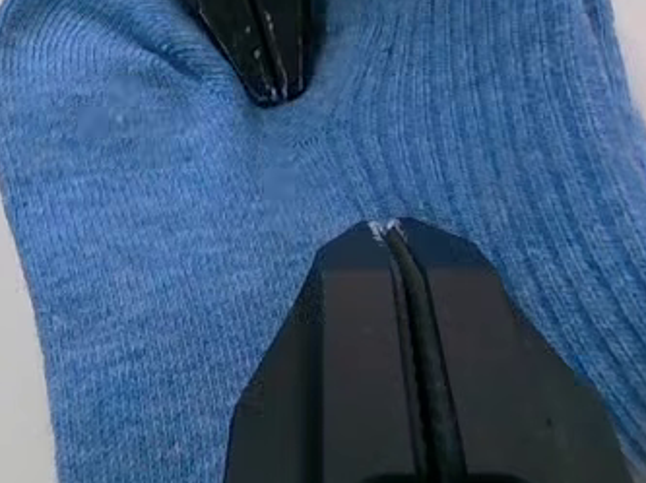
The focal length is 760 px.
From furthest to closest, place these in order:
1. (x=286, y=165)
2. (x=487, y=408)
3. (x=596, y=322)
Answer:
(x=286, y=165) > (x=596, y=322) > (x=487, y=408)

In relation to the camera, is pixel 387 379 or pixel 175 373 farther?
pixel 175 373

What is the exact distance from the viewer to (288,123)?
127mm

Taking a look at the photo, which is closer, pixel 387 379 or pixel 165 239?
pixel 387 379

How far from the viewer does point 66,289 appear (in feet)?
0.353

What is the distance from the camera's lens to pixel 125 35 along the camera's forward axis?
0.130m

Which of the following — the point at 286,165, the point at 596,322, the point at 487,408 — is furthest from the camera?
the point at 286,165

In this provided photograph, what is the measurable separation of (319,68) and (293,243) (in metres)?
0.039

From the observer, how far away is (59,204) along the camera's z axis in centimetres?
11.7

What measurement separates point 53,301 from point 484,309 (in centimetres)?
6.2

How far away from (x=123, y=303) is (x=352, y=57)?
55 millimetres

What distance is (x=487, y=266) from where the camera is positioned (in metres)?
0.084

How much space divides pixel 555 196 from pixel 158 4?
0.078m

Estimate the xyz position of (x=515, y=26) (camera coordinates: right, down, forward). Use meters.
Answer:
(0.028, -0.031, 0.107)

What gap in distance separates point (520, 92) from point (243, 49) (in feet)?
0.163

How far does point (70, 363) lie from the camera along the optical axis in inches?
3.97

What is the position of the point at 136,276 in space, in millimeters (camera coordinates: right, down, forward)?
(-26, 5, 107)

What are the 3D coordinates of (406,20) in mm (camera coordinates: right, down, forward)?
(13, -36, 120)

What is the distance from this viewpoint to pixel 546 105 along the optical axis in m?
0.101

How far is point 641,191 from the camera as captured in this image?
92mm

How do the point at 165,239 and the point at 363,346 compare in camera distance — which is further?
the point at 165,239

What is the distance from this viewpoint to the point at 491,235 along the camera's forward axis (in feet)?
0.327

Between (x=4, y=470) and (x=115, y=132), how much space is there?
53 mm
